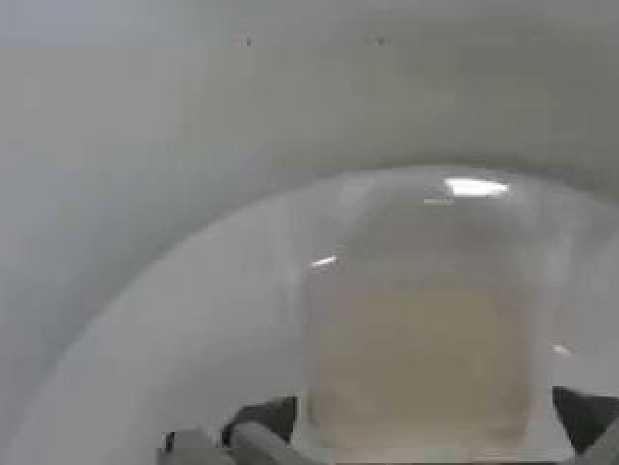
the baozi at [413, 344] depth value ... 9 inches
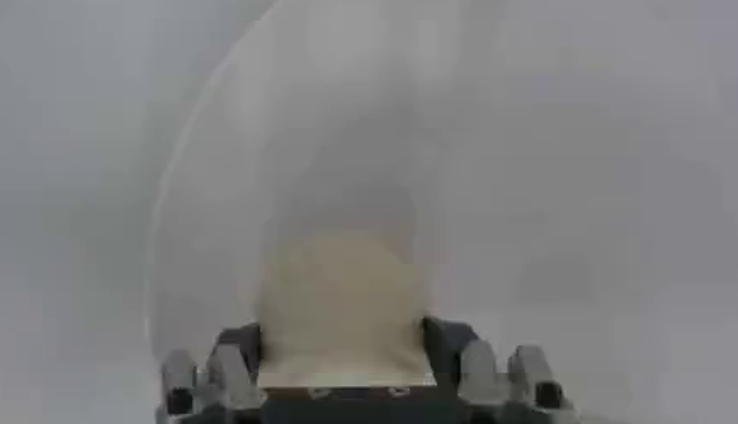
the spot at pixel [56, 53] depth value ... 9 inches
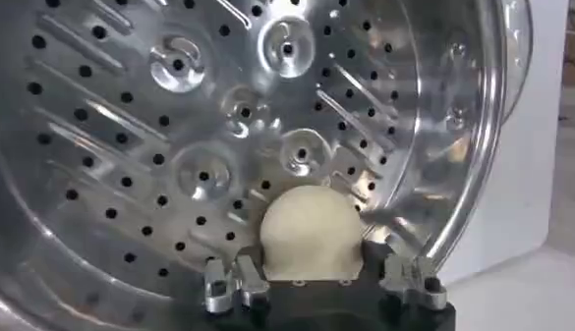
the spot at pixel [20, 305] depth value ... 6 inches
